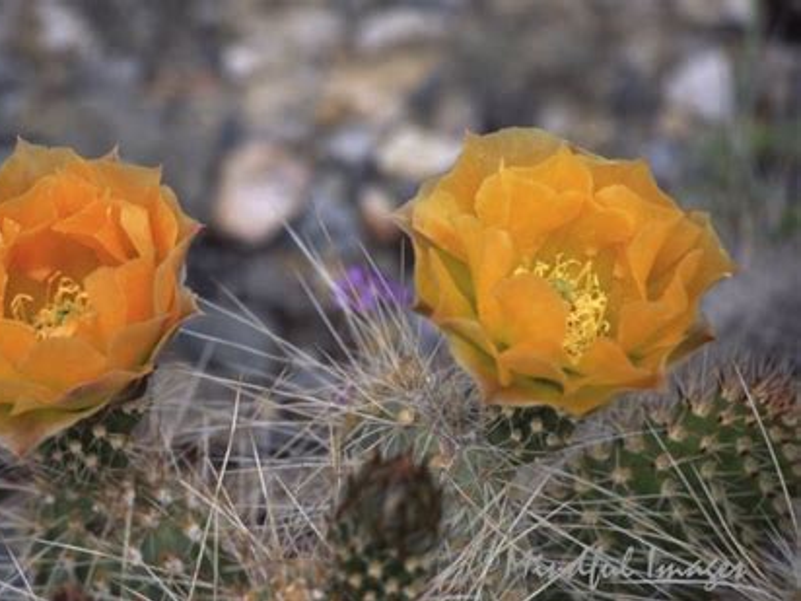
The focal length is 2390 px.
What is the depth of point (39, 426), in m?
0.49
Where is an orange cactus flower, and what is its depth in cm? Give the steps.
Location: (560, 269)
Edge pixels: (405, 207), (708, 335)
Apparent size = sqrt((708 - 405)**2 + (335 - 207)**2) = 329 px
Actual size ~ 6.8 cm
Distance from the camera = focal length * actual size / apparent size = 2390 * 6.8 / 329 = 49.4 cm
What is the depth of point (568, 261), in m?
0.52
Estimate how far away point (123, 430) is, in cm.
52.3
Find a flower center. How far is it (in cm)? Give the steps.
Location: (578, 300)
Edge pixels: (558, 255), (592, 345)
Apparent size = sqrt((592 - 558)**2 + (345 - 255)**2) = 96 px
Actual size ~ 2.0 cm
Distance from the camera = focal length * actual size / apparent size = 2390 * 2.0 / 96 = 49.8 cm
